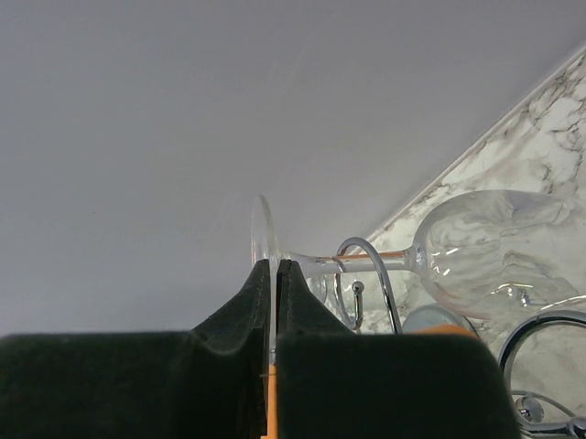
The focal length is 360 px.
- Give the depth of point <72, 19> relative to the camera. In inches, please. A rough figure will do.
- 13in
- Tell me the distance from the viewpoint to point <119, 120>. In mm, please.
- 423mm
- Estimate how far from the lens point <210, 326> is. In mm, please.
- 81mm
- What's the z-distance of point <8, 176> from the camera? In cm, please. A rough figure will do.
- 47cm
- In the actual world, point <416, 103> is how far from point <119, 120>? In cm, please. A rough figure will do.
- 37cm
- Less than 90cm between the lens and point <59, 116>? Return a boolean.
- true
